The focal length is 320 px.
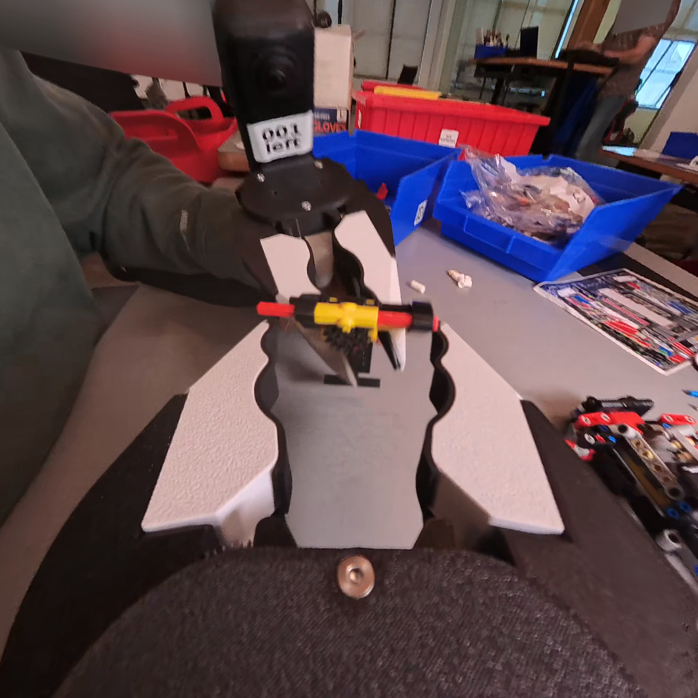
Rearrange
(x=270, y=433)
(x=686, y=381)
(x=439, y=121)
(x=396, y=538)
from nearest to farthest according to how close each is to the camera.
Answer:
1. (x=270, y=433)
2. (x=396, y=538)
3. (x=686, y=381)
4. (x=439, y=121)

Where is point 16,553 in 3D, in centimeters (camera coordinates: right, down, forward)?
(-16.2, 10.0, 16.0)

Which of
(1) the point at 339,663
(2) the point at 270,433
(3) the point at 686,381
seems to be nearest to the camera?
(1) the point at 339,663

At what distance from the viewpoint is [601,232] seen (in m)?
0.39

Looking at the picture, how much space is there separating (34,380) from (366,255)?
0.22 metres

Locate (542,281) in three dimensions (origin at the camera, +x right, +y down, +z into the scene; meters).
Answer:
(0.248, -0.086, 0.404)

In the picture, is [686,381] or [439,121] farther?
[439,121]

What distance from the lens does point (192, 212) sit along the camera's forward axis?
0.997ft

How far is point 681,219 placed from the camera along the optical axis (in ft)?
9.77

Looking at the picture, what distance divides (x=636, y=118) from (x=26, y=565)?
631.0 cm

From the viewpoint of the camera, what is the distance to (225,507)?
0.207 ft

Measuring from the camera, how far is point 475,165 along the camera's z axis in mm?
444

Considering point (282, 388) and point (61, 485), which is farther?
point (282, 388)

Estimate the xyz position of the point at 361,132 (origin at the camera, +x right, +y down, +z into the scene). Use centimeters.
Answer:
(2.5, -40.5, 60.5)

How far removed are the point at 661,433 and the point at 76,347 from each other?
41.7 centimetres

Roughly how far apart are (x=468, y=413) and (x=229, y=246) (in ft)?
0.93

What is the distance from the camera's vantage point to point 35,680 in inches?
1.71

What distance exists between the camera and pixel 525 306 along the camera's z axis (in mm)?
370

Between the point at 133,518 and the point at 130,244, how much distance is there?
1.101ft

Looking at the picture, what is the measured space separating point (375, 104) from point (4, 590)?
0.82 m

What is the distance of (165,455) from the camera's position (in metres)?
0.07

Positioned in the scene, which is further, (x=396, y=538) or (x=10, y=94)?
(x=10, y=94)

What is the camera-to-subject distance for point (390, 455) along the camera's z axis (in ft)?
0.70
